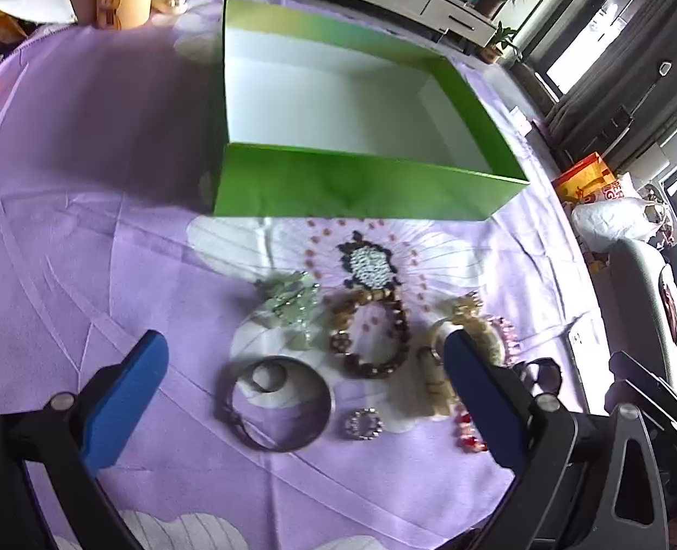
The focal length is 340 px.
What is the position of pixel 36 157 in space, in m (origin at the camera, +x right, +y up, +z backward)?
(-0.227, 0.082, -0.162)

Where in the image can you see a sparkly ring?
[363, 423]

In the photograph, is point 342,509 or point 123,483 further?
point 342,509

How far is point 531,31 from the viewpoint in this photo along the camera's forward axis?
1.897 meters

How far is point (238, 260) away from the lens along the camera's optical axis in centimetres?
21.0

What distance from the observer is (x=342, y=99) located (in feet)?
1.058

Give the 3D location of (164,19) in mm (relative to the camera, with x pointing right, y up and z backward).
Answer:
(-206, 306, -274)

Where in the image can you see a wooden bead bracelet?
[373, 335]

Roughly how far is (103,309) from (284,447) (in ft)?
0.437

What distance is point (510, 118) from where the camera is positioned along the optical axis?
0.532 metres

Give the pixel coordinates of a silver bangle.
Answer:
(280,403)

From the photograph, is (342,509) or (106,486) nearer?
(106,486)

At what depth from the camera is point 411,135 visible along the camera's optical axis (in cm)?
34.5

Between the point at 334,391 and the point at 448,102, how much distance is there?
34.6 centimetres

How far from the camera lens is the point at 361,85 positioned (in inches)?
13.77

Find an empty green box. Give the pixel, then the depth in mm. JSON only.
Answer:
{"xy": [359, 188], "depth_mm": 221}

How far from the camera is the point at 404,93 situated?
38.2 centimetres

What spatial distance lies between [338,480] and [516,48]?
114.24 inches

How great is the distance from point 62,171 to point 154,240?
0.098m

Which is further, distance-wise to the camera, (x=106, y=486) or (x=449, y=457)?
(x=449, y=457)

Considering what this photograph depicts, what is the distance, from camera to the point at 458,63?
55.3cm
